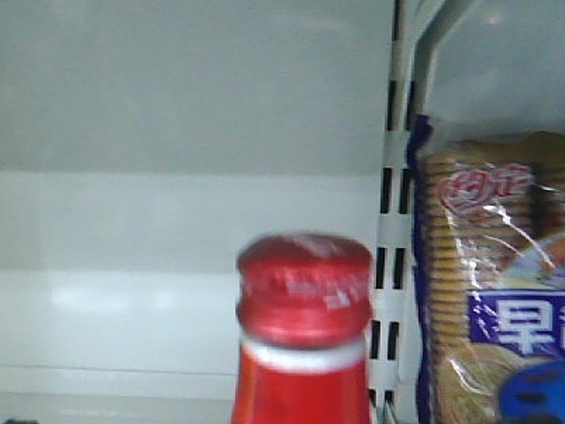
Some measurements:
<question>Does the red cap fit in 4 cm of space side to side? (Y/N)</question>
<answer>Y.</answer>
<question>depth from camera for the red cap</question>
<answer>13.4 cm.</answer>
